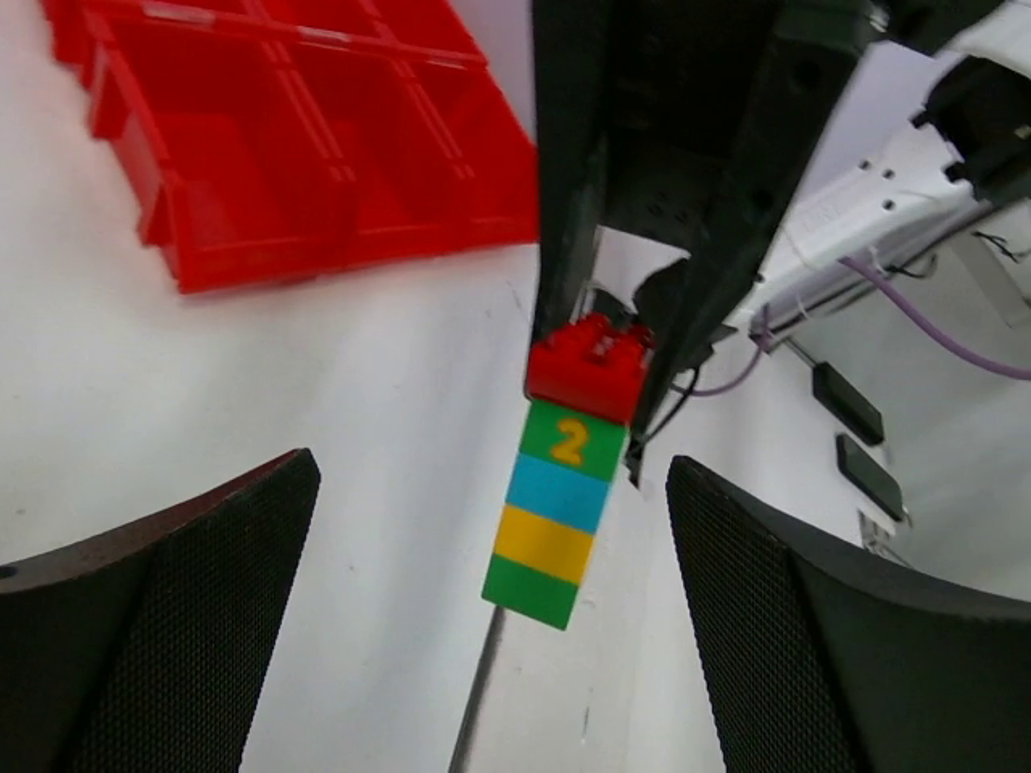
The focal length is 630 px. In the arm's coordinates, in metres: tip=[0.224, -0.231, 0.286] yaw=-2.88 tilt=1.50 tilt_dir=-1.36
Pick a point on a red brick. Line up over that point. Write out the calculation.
Red brick: at (588, 367)
Going straight down, the gripper lands at: (216, 661)
Gap right in the image: about 0.031 m
Gap up in the image: about 0.040 m
Image right, in the arm's axes = (cos(yaw), sin(yaw)) = (cos(-2.88), sin(-2.88)) = (-0.966, -0.259)
Image up, in the arm's axes = (-sin(yaw), cos(yaw)) = (0.259, -0.966)
Move = gap right * image right + gap up * image up = 0.031 * (-0.966, -0.259) + 0.040 * (0.259, -0.966) = (-0.020, -0.047) m
New position = tip + move = (0.224, -0.231) + (-0.020, -0.047) = (0.204, -0.278) m
Length of the move = sqrt((-0.020)^2 + (-0.047)^2) = 0.051 m
Lined up already (within 0.02 m)? 0.051 >= 0.02, so no
